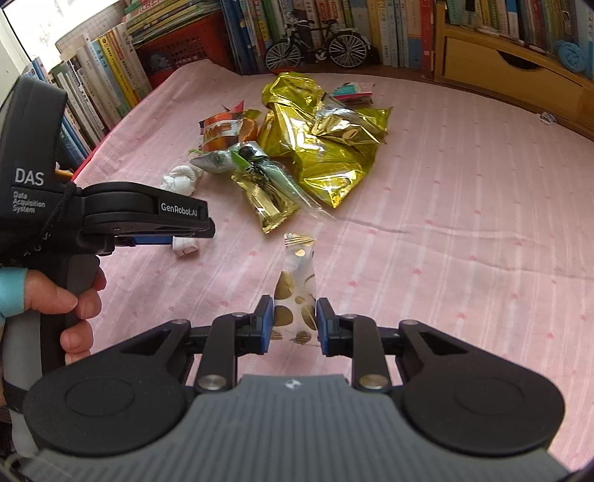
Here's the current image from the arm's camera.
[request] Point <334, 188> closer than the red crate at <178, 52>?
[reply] yes
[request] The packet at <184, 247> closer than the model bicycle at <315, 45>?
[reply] yes
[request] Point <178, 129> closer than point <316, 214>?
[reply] no
